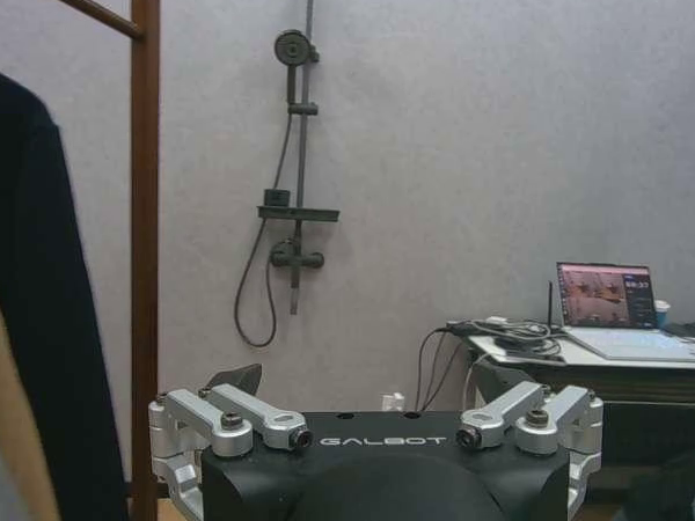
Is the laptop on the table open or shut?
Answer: It is open.
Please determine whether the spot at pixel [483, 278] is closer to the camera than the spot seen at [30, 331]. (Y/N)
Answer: N
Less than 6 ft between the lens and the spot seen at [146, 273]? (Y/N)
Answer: Y
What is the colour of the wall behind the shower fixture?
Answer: The wall is grey.
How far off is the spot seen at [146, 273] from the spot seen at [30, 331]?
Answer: 1.4 ft
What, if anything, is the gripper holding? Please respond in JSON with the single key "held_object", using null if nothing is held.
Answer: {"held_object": null}
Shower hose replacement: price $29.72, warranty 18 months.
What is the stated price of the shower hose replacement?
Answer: $29.72
